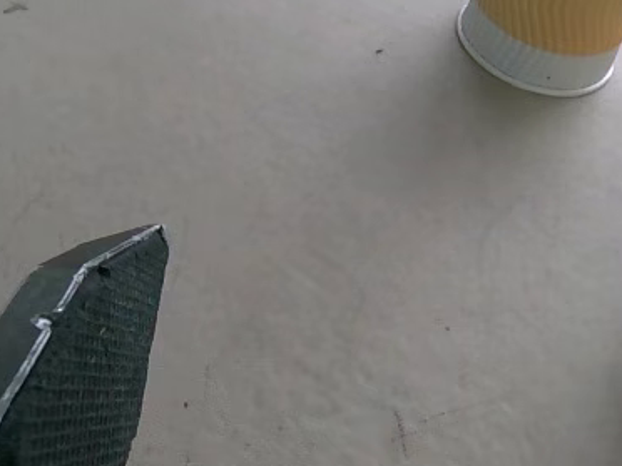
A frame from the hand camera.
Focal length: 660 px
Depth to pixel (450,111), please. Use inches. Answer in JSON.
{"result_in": 9.2}

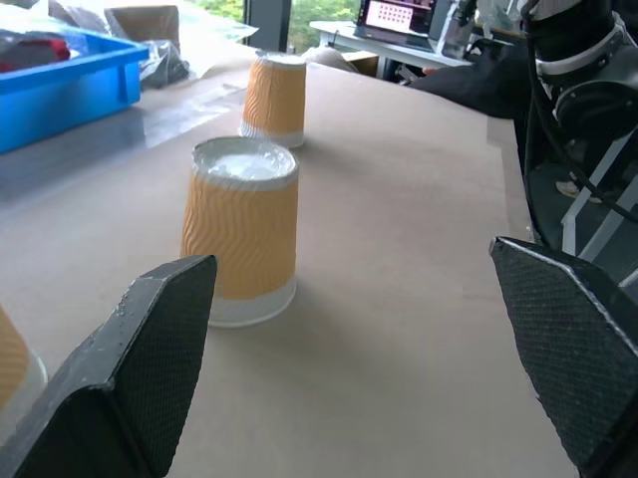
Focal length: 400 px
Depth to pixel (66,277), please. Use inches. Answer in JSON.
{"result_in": 8.8}

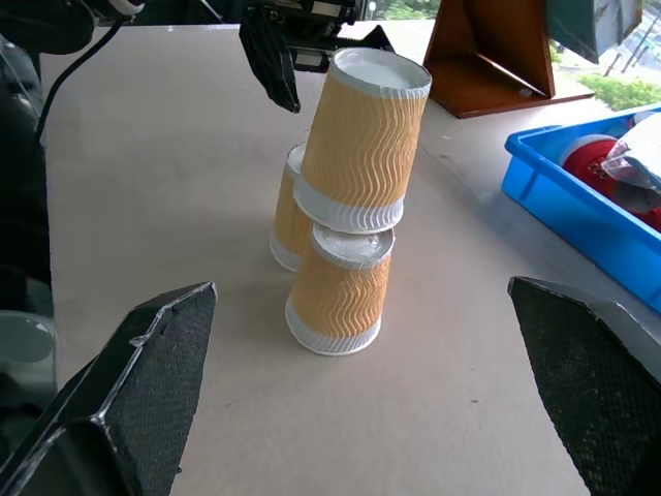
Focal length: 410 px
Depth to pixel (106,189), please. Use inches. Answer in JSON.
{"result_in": 14.7}

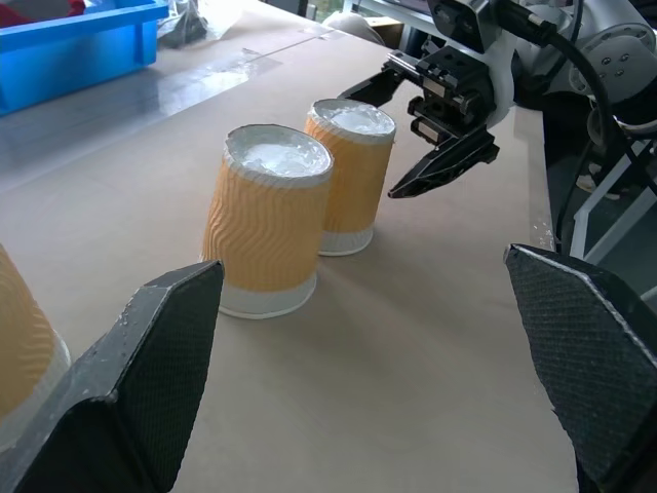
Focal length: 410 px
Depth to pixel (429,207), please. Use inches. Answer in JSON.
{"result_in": 13.8}

